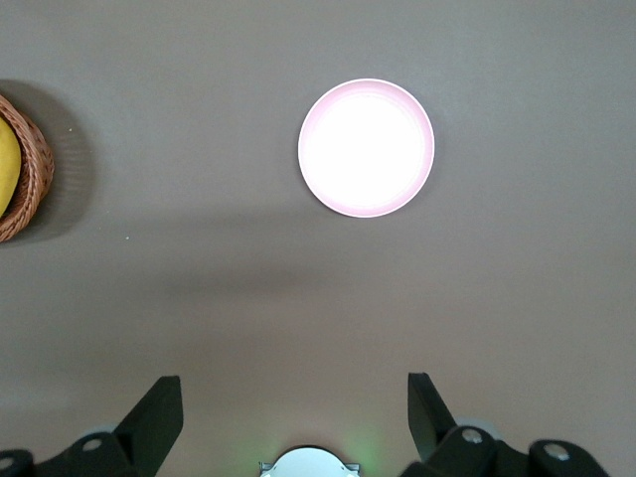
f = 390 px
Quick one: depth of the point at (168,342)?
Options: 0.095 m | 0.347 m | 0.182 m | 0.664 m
0.664 m
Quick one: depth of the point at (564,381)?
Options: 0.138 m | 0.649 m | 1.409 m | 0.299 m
0.649 m
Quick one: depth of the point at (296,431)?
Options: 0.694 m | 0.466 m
0.694 m
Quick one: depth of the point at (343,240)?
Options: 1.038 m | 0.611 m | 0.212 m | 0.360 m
0.611 m
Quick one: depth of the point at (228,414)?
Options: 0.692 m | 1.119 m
0.692 m
